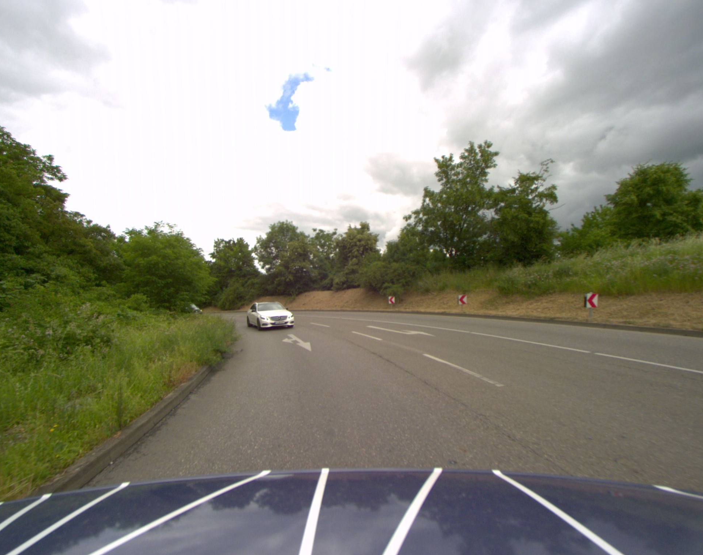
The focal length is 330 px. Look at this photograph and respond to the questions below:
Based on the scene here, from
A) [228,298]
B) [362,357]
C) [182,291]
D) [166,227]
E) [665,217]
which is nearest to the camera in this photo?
[362,357]

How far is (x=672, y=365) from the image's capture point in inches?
262

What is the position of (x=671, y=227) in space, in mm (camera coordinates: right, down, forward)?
(19140, -2939, 22039)

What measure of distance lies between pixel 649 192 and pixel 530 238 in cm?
724

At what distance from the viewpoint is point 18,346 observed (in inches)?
226

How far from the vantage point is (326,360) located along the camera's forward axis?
875cm

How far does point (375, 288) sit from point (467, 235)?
8.78m

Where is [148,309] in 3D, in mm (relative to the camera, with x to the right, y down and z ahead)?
(-9663, 1512, 14995)

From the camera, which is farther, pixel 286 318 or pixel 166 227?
pixel 166 227

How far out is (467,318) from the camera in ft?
56.8

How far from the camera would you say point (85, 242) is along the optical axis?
46.8ft

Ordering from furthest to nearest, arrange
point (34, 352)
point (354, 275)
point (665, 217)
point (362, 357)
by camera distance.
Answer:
point (354, 275) → point (665, 217) → point (362, 357) → point (34, 352)

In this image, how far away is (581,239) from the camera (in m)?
22.8

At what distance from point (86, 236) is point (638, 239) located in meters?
32.3

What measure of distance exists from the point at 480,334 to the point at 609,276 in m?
7.83

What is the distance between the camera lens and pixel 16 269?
1114 centimetres

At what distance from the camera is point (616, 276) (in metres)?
14.6

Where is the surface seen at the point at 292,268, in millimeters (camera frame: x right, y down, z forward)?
(-6879, -932, 37343)

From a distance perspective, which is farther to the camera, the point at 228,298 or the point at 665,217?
the point at 228,298

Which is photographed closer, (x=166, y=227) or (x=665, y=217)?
(x=166, y=227)

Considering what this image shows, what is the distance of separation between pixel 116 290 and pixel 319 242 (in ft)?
91.5

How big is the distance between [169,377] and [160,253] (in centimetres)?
1070

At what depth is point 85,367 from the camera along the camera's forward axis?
5.59 m
